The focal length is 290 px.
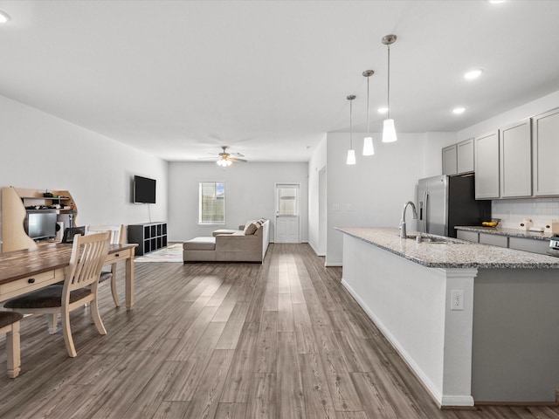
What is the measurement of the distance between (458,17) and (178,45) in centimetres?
234

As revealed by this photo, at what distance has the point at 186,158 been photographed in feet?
29.5

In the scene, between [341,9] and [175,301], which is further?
[175,301]

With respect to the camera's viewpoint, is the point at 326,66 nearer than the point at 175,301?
Yes

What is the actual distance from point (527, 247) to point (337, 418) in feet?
10.2

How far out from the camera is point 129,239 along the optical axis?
7160 mm

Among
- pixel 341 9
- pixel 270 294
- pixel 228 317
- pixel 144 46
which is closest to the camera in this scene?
pixel 341 9

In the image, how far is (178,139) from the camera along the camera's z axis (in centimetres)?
641

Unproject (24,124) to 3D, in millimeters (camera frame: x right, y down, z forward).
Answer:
(-3683, -1228, 4207)

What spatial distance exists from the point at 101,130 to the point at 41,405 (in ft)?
17.0

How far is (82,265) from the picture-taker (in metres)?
2.48

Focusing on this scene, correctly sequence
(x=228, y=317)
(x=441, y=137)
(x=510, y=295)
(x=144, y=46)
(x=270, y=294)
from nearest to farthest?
1. (x=510, y=295)
2. (x=144, y=46)
3. (x=228, y=317)
4. (x=270, y=294)
5. (x=441, y=137)

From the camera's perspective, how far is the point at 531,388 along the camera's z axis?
1.82 m

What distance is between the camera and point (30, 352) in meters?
2.43

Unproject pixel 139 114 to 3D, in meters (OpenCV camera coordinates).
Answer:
(-2.26, -1.53, 4.70)

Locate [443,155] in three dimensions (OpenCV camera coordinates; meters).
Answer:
(3.19, -1.05, 5.69)

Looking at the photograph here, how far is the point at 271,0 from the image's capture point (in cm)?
206

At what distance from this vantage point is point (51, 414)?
67.1 inches

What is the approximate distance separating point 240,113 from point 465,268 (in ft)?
12.6

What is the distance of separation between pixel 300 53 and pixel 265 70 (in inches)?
19.2

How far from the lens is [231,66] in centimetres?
306

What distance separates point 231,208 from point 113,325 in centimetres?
672
